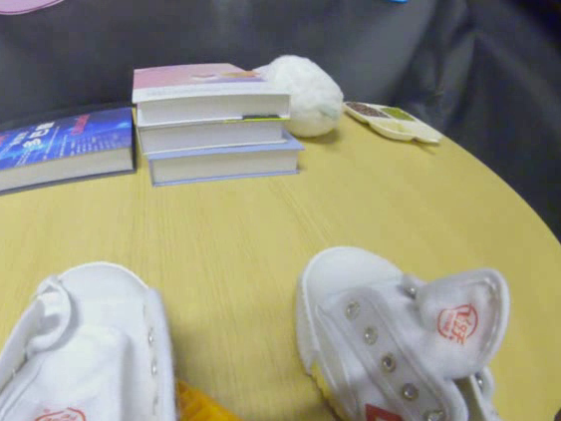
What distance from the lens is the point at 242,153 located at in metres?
0.341

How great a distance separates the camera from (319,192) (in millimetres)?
349

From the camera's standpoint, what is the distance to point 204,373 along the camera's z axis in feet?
0.528

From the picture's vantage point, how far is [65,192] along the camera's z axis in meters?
0.303

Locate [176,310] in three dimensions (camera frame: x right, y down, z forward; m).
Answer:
(-0.066, 0.075, 0.196)

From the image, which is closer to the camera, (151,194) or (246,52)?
(151,194)

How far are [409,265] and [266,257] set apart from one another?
13.0cm

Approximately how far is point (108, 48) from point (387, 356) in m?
0.731

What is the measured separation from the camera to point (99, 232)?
252 mm

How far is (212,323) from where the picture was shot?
193mm

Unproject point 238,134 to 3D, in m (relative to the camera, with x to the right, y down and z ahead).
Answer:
(-0.039, -0.092, 0.339)

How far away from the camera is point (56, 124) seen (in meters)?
0.391

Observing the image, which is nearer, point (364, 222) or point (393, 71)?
point (364, 222)

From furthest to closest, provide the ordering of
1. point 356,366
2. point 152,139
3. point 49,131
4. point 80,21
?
point 80,21, point 49,131, point 152,139, point 356,366

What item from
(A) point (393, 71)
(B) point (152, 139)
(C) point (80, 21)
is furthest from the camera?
(A) point (393, 71)

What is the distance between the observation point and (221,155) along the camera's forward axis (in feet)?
1.107

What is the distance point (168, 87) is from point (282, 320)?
0.986 ft

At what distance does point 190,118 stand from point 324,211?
168 millimetres

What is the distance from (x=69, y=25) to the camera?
477mm

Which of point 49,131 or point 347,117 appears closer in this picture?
point 49,131

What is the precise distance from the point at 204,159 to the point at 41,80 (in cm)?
52.5

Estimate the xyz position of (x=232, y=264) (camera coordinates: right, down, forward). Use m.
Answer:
(-0.035, 0.047, 0.242)

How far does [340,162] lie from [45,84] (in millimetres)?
619
